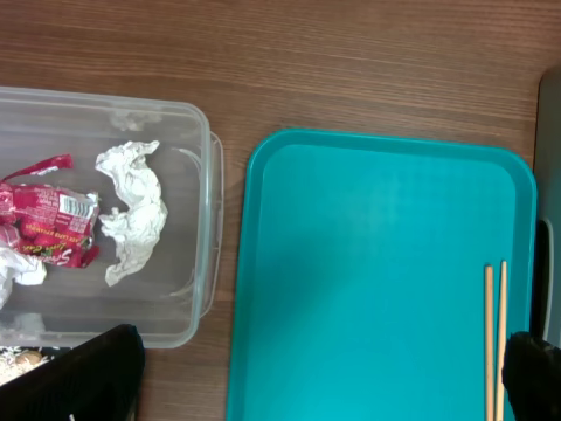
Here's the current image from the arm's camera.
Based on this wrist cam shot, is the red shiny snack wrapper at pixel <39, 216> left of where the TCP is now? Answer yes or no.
yes
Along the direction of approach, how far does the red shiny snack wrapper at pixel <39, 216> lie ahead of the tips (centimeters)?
24.0
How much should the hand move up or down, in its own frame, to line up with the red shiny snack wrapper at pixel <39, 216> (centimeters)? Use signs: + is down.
8.6
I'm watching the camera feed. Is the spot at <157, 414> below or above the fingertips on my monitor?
below
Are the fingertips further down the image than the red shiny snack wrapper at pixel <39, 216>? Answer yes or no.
yes
